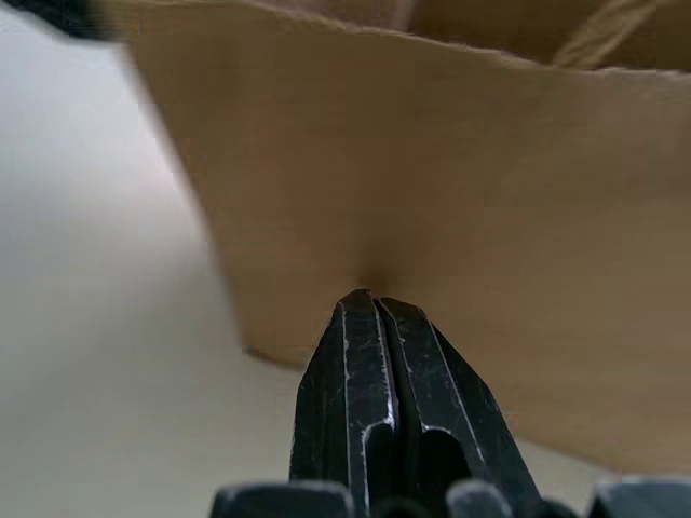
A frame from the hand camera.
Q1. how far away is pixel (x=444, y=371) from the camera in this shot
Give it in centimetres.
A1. 6.5 cm

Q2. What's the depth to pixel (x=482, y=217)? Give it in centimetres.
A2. 7.2 cm

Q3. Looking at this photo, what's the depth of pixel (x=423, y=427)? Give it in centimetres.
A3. 5.7 cm

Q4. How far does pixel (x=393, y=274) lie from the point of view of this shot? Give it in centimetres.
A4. 9.0 cm

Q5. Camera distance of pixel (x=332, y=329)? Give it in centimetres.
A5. 7.4 cm

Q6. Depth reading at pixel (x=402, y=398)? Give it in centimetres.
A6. 6.1 cm

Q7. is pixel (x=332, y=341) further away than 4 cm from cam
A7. yes

